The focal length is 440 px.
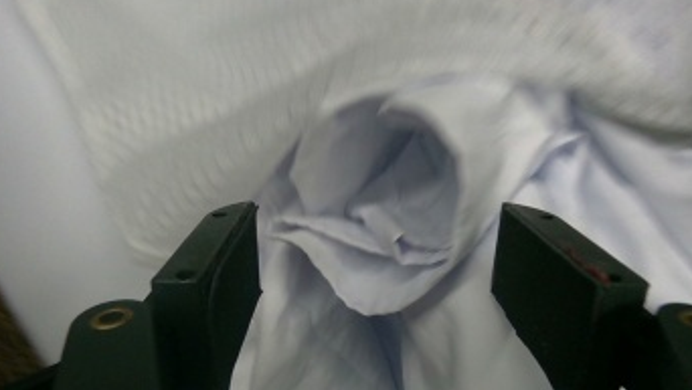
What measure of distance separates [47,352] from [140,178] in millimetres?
95

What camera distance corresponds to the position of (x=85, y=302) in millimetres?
209

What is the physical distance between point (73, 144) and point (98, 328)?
0.697 ft

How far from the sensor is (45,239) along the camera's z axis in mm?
219

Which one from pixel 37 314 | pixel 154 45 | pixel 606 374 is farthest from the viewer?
pixel 154 45

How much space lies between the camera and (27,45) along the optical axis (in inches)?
10.18

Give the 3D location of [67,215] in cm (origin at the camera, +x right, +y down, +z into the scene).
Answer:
(-14.6, 1.1, 22.3)

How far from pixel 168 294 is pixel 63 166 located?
0.209 metres

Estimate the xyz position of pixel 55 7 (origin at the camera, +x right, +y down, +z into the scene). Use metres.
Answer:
(-0.179, -0.116, 0.268)

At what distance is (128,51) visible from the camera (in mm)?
255

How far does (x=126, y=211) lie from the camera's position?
0.730 feet

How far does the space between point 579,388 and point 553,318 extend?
0.012 metres

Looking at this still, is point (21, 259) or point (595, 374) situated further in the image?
point (21, 259)

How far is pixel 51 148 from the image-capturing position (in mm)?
236

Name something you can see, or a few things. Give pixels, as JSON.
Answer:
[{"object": "pale shirt", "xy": [393, 223]}]

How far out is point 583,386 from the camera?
0.071 m

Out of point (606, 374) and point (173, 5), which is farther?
point (173, 5)

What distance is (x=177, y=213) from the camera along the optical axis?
216 mm
